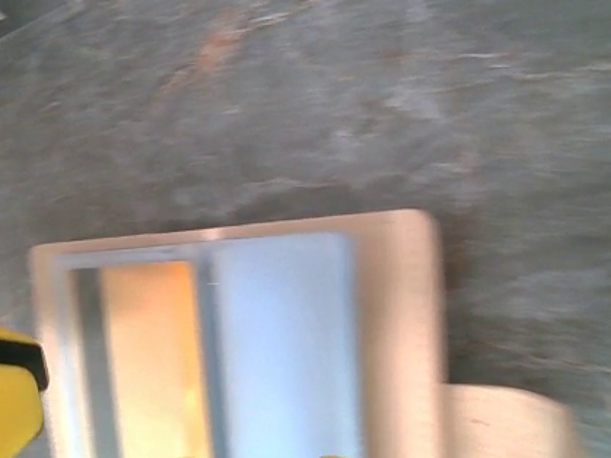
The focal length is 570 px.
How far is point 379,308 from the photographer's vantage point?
149 mm

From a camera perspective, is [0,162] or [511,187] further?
[0,162]

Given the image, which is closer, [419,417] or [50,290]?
[419,417]

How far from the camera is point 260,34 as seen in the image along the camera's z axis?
0.174m

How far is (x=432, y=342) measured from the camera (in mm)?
145

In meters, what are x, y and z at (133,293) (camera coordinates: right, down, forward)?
(-0.058, 0.022, 0.189)

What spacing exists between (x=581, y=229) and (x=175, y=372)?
0.124 metres

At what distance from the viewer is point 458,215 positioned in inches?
5.98

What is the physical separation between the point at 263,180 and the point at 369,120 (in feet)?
0.120

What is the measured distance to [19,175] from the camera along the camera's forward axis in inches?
8.64

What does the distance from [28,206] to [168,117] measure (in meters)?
0.076

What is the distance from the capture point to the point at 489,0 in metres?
0.148

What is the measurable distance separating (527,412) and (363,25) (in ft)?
0.358

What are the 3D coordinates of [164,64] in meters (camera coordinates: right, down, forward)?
(-0.047, -0.054, 0.189)

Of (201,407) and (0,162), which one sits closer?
(201,407)

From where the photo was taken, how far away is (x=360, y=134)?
16.2 cm

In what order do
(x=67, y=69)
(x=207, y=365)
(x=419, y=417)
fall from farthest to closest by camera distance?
1. (x=67, y=69)
2. (x=207, y=365)
3. (x=419, y=417)

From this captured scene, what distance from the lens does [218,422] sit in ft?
0.554

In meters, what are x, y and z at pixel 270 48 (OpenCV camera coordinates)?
(-0.011, -0.053, 0.172)

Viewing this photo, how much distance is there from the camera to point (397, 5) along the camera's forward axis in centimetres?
15.7

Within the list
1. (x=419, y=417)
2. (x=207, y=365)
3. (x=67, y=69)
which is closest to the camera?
(x=419, y=417)

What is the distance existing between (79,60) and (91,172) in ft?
0.133

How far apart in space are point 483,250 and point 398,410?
0.047 meters
